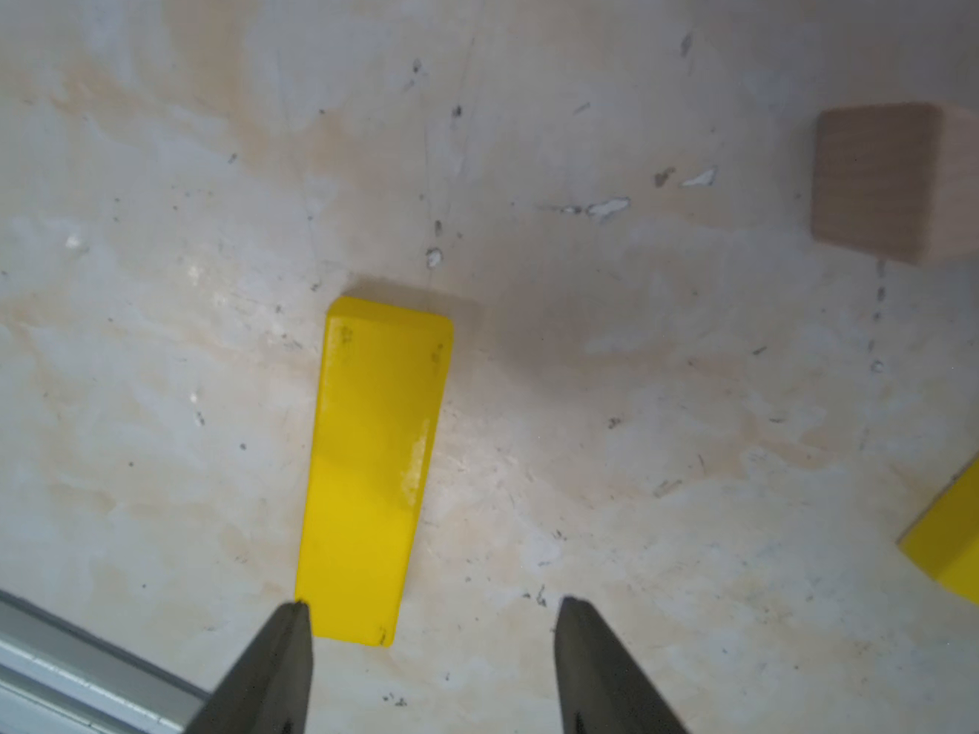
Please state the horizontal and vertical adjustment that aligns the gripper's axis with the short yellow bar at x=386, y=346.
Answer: Left 0.013 m, then up 0.030 m
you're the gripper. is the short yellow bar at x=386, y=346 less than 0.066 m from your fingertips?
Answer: Yes
